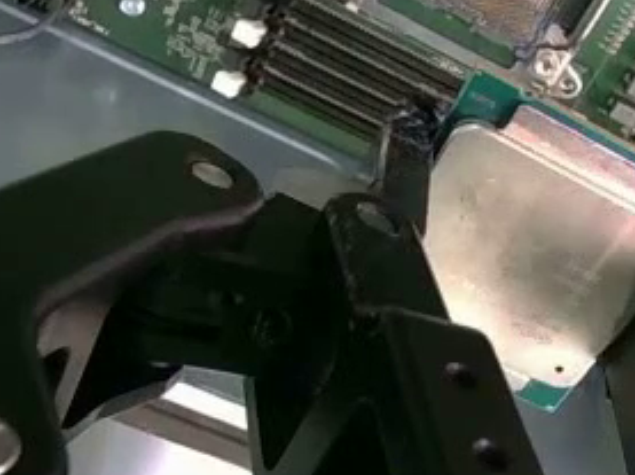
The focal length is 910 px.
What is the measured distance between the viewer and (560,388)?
0.154m

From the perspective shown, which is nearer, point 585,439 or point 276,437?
point 276,437

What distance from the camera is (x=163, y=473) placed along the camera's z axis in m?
0.437

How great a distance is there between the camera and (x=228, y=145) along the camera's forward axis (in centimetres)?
32.4

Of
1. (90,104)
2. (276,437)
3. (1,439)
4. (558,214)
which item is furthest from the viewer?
(90,104)

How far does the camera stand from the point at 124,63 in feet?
1.100

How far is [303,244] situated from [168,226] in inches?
0.85

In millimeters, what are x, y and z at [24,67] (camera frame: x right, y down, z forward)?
(-91, -53, 310)

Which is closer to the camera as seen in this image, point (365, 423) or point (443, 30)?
point (365, 423)

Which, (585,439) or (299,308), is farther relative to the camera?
(585,439)

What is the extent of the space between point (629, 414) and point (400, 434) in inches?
2.77

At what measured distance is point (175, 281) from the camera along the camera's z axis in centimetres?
10.4

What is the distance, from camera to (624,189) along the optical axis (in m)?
0.140

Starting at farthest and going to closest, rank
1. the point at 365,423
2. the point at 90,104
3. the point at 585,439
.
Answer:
the point at 90,104
the point at 585,439
the point at 365,423

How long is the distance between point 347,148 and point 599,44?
0.325ft

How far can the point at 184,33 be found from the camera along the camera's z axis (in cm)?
33.3

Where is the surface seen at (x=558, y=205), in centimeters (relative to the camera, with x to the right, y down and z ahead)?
(3.7, -0.5, 13.7)

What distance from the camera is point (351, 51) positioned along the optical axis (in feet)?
1.060

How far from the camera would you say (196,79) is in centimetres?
34.1

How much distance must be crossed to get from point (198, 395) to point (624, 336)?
0.110 metres

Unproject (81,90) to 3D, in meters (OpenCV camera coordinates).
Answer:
(-0.075, -0.047, 0.313)

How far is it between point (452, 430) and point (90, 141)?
9.20 inches

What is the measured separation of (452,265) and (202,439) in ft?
0.352
